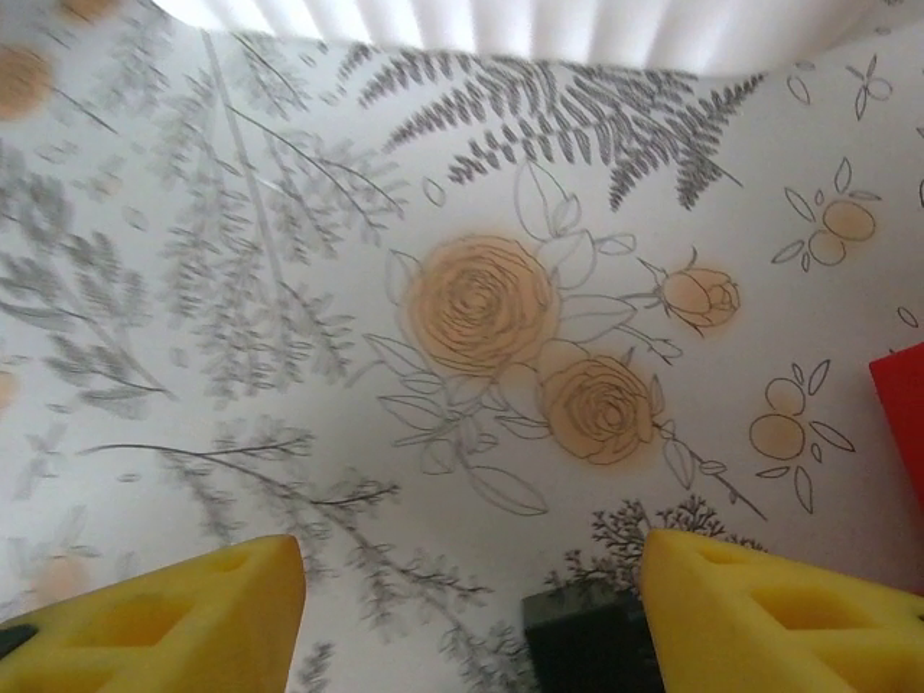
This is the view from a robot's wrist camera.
**Question:** Could you check if the red lego seen at (903, 419) is to the left or right of the black lego seen at (592, 641) in this image?
**Answer:** right

**Question:** Starting from the black lego seen at (592, 641), which way in the image do you go to reach the red lego seen at (903, 419): up or down?
**Answer:** up

**Question:** Does moving the gripper forward 8 centimetres result in the fingertips stopping short of the red lego seen at (903, 419)? True or false?
**Answer:** false

